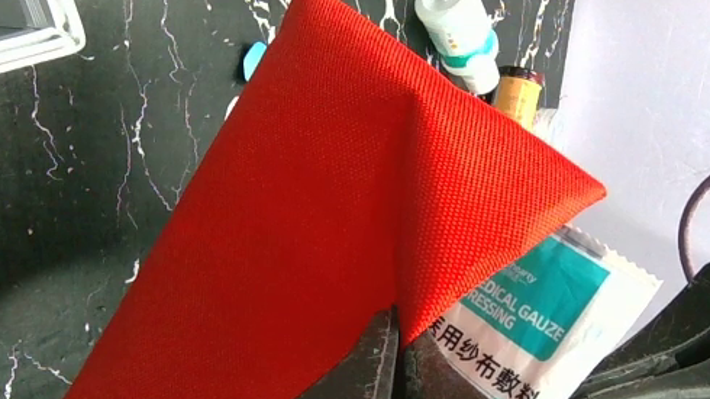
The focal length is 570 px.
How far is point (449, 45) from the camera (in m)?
0.42
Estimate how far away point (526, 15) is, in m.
0.58
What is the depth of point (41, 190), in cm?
22.6
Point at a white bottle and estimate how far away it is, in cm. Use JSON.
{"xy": [451, 10], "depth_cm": 39.2}
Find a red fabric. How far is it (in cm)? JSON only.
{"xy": [361, 187], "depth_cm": 14.9}
